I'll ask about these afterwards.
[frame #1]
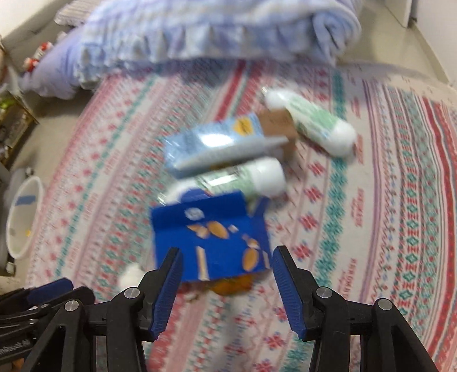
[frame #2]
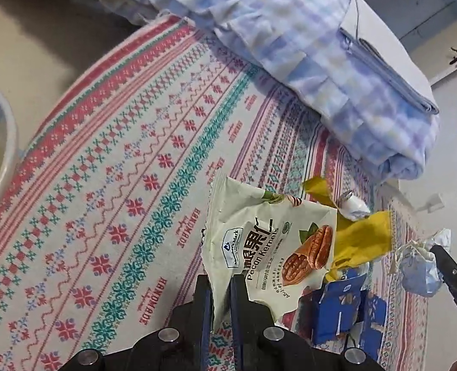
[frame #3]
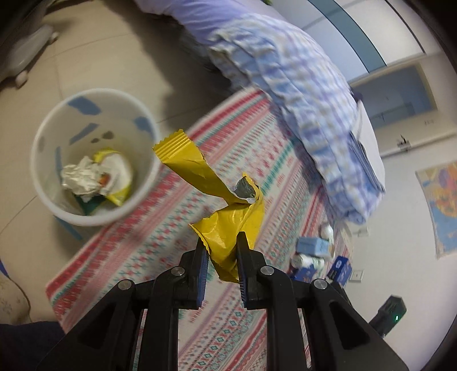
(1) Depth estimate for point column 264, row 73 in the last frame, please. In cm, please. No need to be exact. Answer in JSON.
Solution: {"estimate_cm": 34}
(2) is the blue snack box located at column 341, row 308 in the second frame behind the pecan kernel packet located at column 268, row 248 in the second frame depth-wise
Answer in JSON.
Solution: {"estimate": true}
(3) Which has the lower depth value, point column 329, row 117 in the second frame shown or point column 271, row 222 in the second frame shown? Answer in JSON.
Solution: {"estimate": "point column 271, row 222 in the second frame shown"}
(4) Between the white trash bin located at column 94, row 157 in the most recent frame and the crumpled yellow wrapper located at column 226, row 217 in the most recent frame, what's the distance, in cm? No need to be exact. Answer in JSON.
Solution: {"estimate_cm": 30}
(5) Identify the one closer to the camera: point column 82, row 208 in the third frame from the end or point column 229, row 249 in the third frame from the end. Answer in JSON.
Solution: {"estimate": "point column 229, row 249 in the third frame from the end"}
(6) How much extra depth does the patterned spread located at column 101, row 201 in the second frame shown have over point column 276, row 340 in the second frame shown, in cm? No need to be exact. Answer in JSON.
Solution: {"estimate_cm": 13}
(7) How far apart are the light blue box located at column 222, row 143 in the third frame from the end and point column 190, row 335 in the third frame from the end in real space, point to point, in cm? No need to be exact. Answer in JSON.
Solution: {"estimate_cm": 19}
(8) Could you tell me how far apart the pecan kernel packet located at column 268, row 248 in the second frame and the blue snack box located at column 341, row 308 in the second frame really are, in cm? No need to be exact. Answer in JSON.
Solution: {"estimate_cm": 20}
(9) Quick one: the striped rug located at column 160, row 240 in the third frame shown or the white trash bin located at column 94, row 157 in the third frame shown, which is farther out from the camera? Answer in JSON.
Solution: {"estimate": "white trash bin"}
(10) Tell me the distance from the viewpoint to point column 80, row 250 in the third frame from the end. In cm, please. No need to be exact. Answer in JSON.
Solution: {"estimate_cm": 21}
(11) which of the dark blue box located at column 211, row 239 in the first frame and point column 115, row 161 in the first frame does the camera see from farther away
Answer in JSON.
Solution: {"estimate": "point column 115, row 161 in the first frame"}
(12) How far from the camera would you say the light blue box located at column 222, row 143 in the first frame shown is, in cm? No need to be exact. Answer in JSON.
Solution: {"estimate_cm": 18}
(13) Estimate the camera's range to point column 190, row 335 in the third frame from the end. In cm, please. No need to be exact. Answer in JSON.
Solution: {"estimate_cm": 15}
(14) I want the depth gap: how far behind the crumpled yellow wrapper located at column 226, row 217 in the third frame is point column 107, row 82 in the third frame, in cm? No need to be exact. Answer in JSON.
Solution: {"estimate_cm": 32}
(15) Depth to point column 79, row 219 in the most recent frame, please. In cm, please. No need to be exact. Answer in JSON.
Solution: {"estimate_cm": 14}
